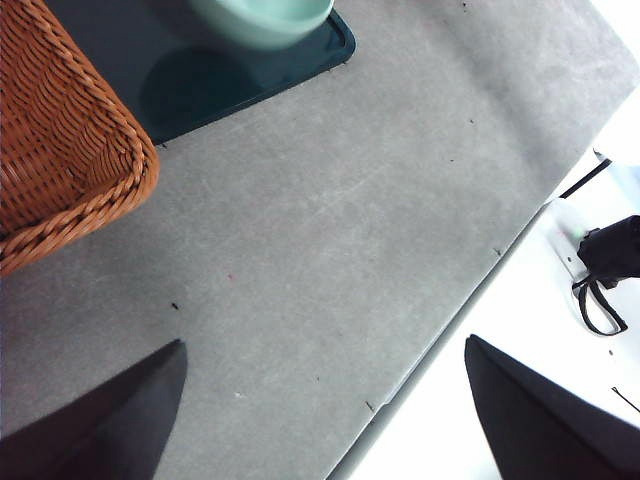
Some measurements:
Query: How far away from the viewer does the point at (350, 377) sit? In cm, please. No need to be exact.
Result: 34
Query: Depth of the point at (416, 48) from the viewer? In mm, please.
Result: 526
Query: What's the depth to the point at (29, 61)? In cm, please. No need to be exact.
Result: 28
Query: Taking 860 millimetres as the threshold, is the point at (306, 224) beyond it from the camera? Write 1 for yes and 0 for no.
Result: 0
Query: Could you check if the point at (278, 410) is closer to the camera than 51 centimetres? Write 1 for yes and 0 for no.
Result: 1
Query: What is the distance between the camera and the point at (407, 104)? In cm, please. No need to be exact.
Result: 48
